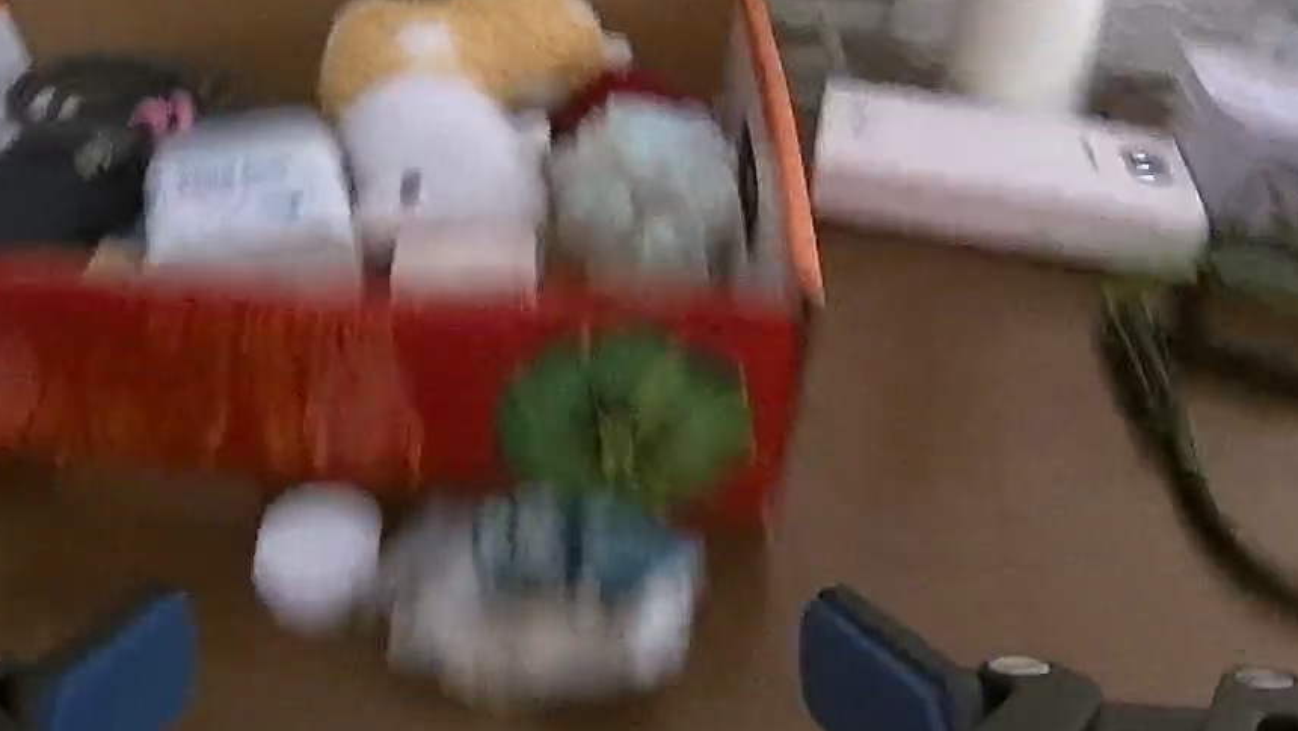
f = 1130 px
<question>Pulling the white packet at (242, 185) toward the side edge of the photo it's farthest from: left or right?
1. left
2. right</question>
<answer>2.</answer>
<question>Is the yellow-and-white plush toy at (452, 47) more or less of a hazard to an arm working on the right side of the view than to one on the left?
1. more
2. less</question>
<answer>2.</answer>
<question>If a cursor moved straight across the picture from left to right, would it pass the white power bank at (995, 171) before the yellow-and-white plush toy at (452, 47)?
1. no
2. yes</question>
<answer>1.</answer>
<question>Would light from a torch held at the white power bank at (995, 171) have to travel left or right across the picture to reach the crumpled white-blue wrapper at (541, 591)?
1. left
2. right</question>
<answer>1.</answer>
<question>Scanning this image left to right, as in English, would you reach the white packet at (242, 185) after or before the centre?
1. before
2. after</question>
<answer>1.</answer>
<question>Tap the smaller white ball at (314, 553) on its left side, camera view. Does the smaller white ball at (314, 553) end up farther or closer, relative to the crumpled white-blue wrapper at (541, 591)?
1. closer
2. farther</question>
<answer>1.</answer>
